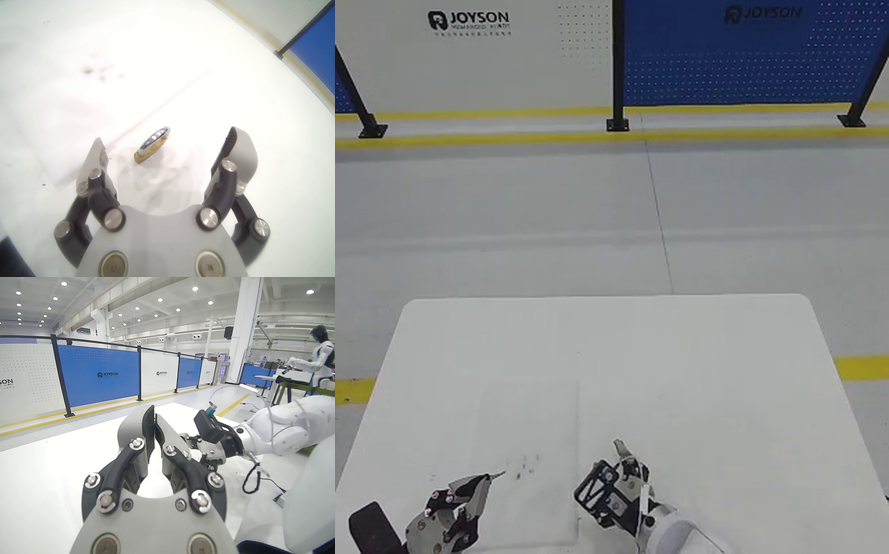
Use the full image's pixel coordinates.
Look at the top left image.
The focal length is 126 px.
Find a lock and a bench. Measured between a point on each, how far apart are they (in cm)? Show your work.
Lock: at (153, 145), depth ≈ 13.4 cm
Bench: at (236, 79), depth ≈ 24.5 cm
Offset in the image plane ≈ 19.7 cm
Depth offset = 24.5 − 13.4 = 11.1 cm
Total distance = √(offset in the image plane² + depth offset²) = √(19.7² + 11.1²) = 22.6 cm
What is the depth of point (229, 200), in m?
0.065
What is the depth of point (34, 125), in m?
0.144
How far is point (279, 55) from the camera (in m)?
1.443
